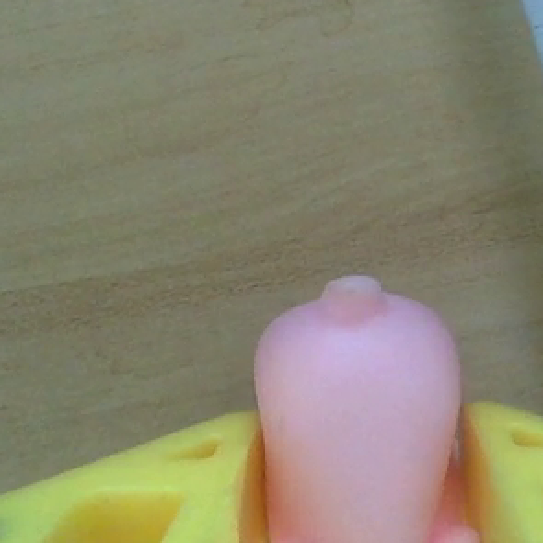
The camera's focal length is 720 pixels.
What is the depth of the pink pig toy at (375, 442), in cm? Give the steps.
Actual span ≈ 2.2 cm
Endpoints: (264, 442), (455, 442)
Apparent span = 455 - 264 = 191 px
Distance = focal length · actual span / apparent span = 720 · 2.2 / 191 = 8.3 cm
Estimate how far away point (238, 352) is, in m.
0.12
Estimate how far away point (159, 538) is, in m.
0.07
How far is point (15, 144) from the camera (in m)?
0.13
